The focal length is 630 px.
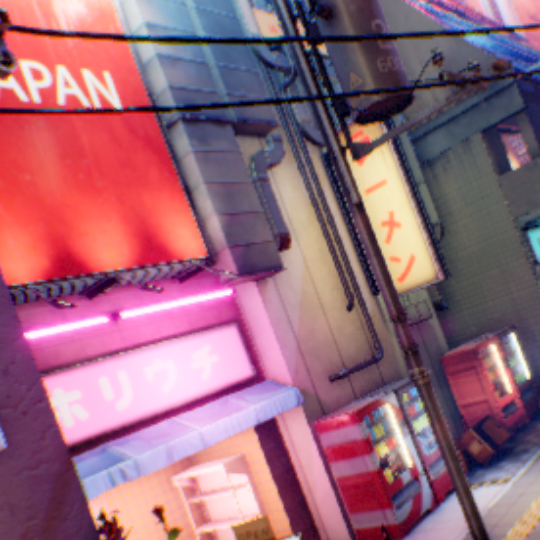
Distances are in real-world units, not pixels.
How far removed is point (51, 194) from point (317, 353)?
477 cm

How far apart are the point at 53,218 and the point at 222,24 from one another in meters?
5.05

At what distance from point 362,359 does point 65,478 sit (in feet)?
22.6

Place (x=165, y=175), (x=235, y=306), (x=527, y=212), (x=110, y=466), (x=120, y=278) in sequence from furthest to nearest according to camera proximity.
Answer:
1. (x=527, y=212)
2. (x=235, y=306)
3. (x=165, y=175)
4. (x=120, y=278)
5. (x=110, y=466)

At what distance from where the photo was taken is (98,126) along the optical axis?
8966 millimetres

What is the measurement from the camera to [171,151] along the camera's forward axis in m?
9.72

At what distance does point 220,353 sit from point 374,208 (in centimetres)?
421

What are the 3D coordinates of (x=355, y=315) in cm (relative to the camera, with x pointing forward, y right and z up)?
(1160, 164, -90)

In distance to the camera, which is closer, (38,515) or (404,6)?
(38,515)

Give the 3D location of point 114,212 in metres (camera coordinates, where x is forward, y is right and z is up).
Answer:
(8.61, -1.94, 0.70)

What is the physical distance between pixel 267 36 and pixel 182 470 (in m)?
8.07

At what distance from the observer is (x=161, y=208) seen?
360 inches

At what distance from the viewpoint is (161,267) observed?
8.84 meters

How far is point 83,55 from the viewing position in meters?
9.24

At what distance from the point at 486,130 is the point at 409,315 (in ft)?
16.6

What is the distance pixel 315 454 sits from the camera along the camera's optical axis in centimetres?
980

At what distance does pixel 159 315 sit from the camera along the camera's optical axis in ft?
30.9

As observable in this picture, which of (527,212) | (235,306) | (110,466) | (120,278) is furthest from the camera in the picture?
(527,212)

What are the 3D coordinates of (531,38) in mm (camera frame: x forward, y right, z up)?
(32465, 13865, 12107)

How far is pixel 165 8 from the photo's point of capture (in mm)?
10359

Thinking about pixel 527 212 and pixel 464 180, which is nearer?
pixel 527 212

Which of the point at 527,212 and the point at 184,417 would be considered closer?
the point at 184,417

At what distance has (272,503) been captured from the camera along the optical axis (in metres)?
9.87
